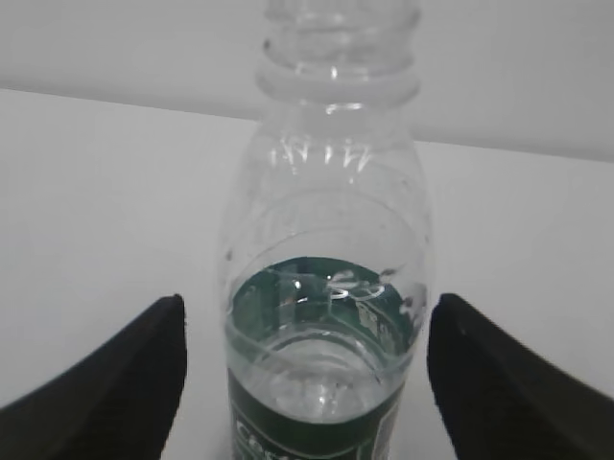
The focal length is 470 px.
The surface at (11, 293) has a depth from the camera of 0.250 m.
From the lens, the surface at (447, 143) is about 0.431 m away.
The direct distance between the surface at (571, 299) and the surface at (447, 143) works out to 0.204 m.
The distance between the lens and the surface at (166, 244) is 0.286 m.
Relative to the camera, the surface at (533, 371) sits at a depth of 0.082 m.
